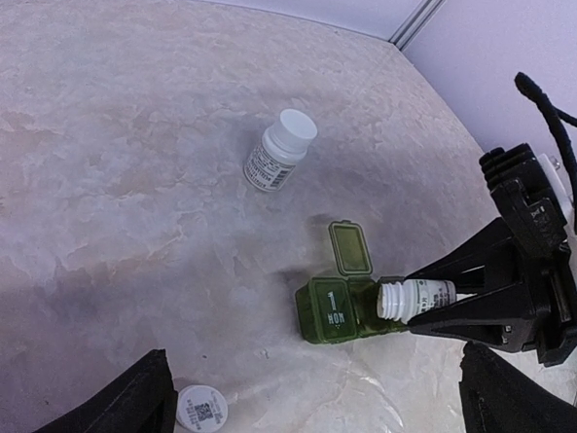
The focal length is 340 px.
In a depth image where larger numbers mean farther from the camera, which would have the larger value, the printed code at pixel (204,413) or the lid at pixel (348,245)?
The lid.

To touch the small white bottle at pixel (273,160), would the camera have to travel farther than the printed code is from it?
Yes.

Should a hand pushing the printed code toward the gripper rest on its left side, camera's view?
Yes.

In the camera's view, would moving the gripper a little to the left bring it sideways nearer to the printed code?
Yes.

